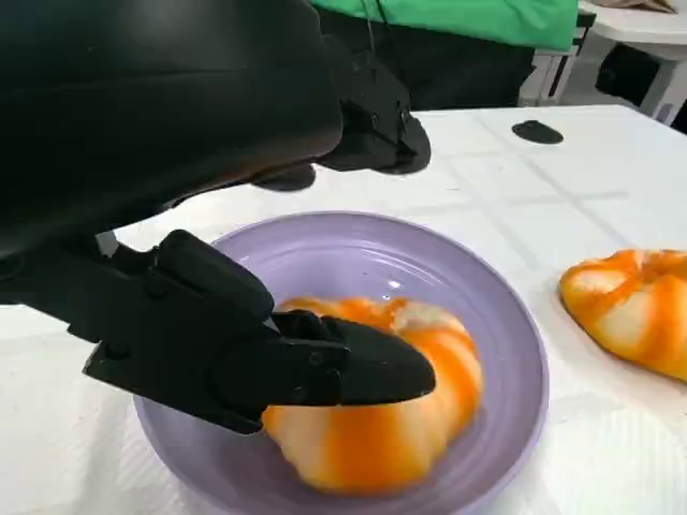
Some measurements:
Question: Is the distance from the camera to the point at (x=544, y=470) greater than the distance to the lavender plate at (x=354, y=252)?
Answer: no

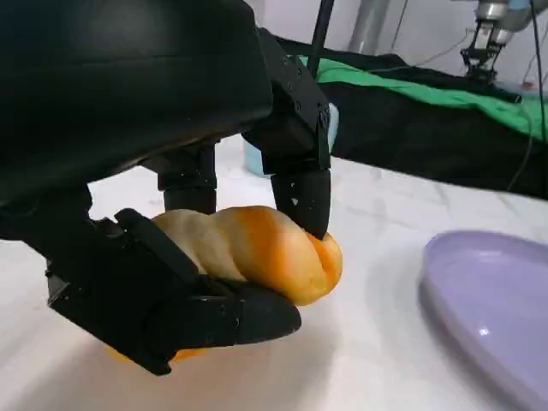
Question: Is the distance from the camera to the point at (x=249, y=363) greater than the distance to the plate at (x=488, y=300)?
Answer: no

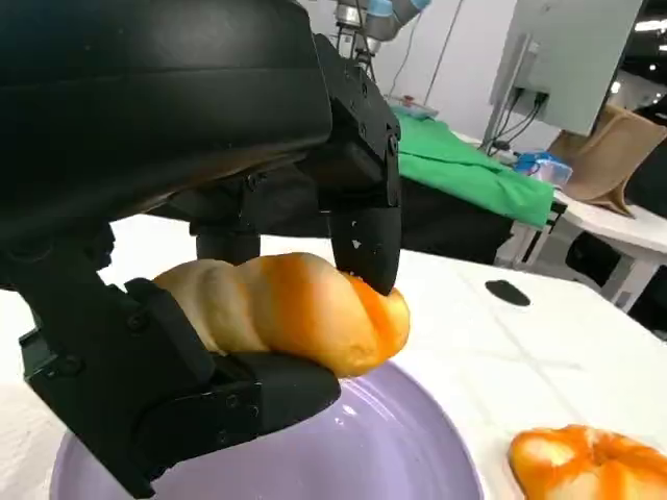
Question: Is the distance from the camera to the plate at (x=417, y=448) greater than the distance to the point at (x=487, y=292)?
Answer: no

